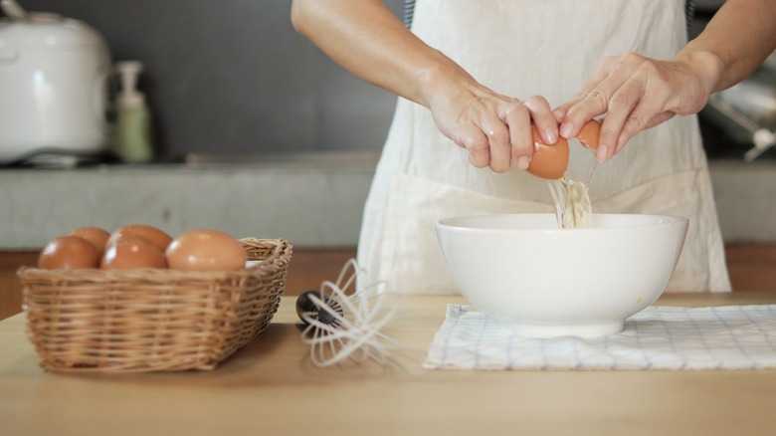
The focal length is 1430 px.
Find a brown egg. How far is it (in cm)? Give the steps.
Position in the image: (205, 252)
Opposite edges: (166, 251), (245, 253)
Size in pixels = sqrt((245 - 166)^2 + (253 - 251)^2) = 79 px
Real size: about 5.8 cm
Depth = focal length * real size / size in pixels = 1430 * 5.8 / 79 = 105.0 cm
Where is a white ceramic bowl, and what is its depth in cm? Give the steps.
Position in the image: (562, 268)
Opposite edges: (449, 268), (672, 270)
Size in pixels = sqrt((672 - 449)^2 + (270 - 268)^2) = 223 px
Real size: about 17.0 cm
Depth = focal length * real size / size in pixels = 1430 * 17.0 / 223 = 109.0 cm
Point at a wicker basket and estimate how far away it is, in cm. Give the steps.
Position in the image: (151, 314)
Opposite edges: (28, 329), (279, 296)
Size in pixels = sqrt((279 - 28)^2 + (329 - 296)^2) = 253 px
Real size: about 18.2 cm
Depth = focal length * real size / size in pixels = 1430 * 18.2 / 253 = 102.9 cm
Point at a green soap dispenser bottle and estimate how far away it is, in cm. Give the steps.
Position in the image: (132, 116)
Opposite edges: (127, 61), (135, 162)
Size in pixels = sqrt((135 - 127)^2 + (162 - 61)^2) = 101 px
Real size: about 17.0 cm
Depth = focal length * real size / size in pixels = 1430 * 17.0 / 101 = 240.7 cm
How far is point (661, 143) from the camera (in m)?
1.57
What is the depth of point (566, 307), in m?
1.09
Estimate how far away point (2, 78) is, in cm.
223.0
